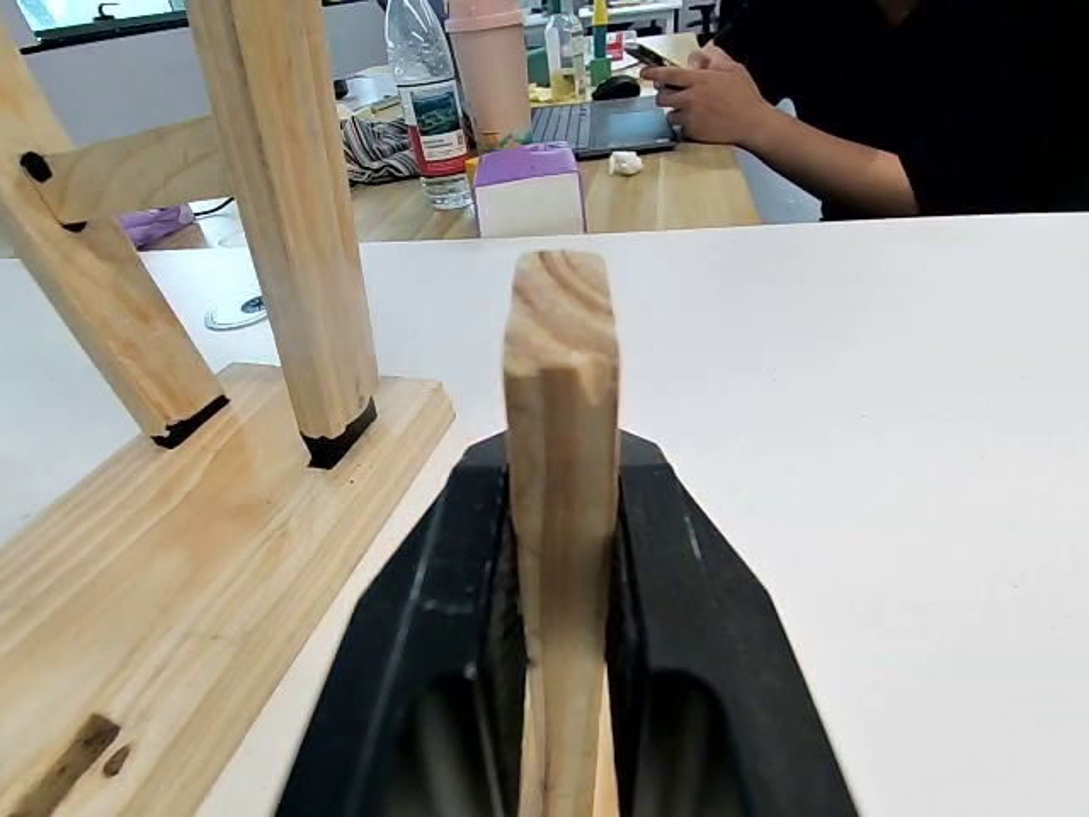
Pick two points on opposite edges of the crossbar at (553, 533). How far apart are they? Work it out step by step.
Real size ≈ 1.2 cm
Opposite edges: (516, 533), (613, 533)
Size in the image = 613 - 516 = 97 px
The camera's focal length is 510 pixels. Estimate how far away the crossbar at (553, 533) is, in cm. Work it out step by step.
Distance from the camera = focal length × real size / size in the image = 510 × 1.2 / 97 = 6.3 cm
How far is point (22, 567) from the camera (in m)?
0.200
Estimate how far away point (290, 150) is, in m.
0.165
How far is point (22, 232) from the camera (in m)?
0.198
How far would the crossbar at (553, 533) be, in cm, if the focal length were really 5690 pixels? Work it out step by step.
Distance from the camera = focal length × real size / size in the image = 5690 × 1.2 / 97 = 70.4 cm
